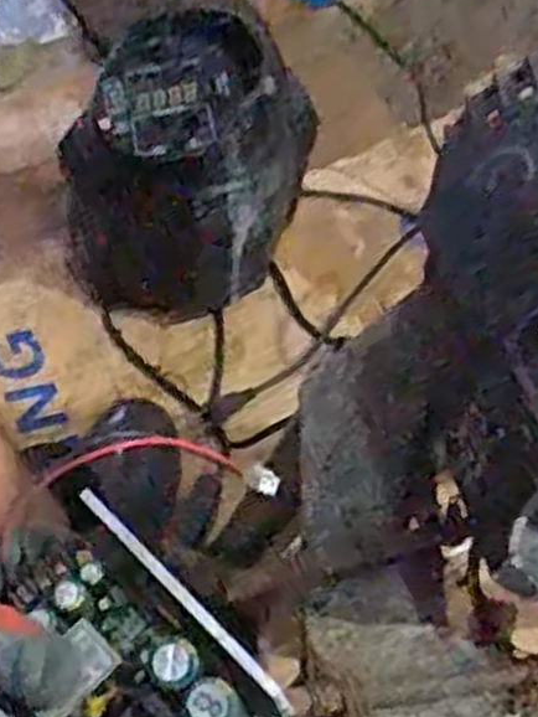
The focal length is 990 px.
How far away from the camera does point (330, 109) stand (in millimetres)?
1266

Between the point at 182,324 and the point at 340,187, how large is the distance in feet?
0.79

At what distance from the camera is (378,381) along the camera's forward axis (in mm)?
556

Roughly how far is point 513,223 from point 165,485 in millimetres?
447

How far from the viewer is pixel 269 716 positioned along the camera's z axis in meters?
0.35

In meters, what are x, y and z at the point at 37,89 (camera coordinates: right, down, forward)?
(-0.269, -0.311, 1.141)

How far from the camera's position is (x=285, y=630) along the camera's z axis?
0.49 metres

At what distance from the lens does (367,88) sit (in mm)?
1256

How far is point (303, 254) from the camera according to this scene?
1.04 metres

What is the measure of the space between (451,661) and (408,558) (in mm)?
56

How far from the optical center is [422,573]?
0.52 m

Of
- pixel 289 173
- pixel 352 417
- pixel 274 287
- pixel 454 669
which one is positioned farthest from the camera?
pixel 274 287

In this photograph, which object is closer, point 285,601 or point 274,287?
point 285,601

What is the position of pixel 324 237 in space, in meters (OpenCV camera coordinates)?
(0.055, -0.125, 1.052)

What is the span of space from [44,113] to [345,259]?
15.09 inches

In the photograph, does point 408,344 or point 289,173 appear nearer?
point 408,344

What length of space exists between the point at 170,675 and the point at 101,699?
0.03m

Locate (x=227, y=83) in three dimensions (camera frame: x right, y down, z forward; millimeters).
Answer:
(-36, -224, 826)

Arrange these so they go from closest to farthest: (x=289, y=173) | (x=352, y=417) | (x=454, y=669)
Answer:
(x=454, y=669), (x=352, y=417), (x=289, y=173)

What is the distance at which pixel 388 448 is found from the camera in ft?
1.79

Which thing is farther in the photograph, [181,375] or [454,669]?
[181,375]

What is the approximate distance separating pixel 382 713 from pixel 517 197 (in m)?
0.27

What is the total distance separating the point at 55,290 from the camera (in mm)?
986
